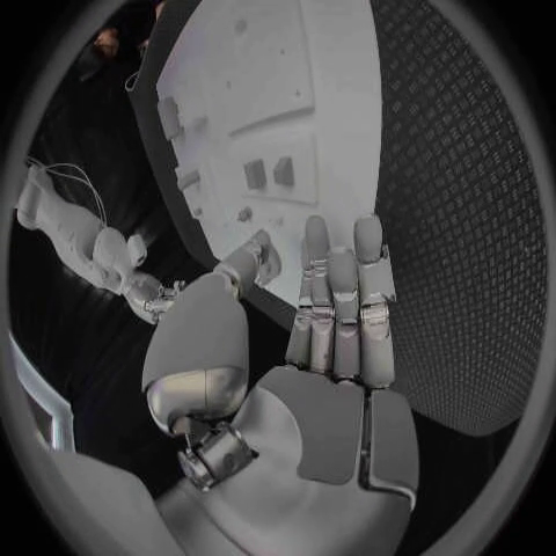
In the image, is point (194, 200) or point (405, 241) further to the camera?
point (194, 200)

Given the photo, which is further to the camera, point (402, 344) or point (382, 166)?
point (402, 344)

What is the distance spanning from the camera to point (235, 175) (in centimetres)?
18.3

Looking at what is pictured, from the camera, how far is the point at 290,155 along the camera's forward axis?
12.4 cm

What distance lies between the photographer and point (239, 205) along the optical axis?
214mm

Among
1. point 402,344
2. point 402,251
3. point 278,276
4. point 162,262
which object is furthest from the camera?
point 162,262

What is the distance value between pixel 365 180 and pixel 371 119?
0.038 m

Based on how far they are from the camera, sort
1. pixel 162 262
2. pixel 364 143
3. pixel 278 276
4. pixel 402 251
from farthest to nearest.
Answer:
1. pixel 162 262
2. pixel 278 276
3. pixel 402 251
4. pixel 364 143

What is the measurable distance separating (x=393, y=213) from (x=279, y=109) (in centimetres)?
11.6

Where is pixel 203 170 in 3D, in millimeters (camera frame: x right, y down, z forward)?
(-123, -137, 211)

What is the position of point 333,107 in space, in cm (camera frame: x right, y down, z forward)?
(3.9, -10.1, 8.6)

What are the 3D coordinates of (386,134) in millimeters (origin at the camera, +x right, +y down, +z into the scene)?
(74, -81, 78)

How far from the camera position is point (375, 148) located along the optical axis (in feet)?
0.284

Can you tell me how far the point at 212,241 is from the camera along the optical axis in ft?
1.155

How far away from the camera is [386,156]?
87mm

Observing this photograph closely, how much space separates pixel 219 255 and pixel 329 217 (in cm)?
29.7

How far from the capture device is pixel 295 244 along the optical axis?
0.191m

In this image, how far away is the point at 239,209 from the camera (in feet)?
0.719

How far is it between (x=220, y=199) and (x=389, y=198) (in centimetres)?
23.2

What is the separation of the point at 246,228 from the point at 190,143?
162 millimetres

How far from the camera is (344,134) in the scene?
0.309ft

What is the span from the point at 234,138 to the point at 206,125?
0.061m

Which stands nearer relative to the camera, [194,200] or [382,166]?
[382,166]
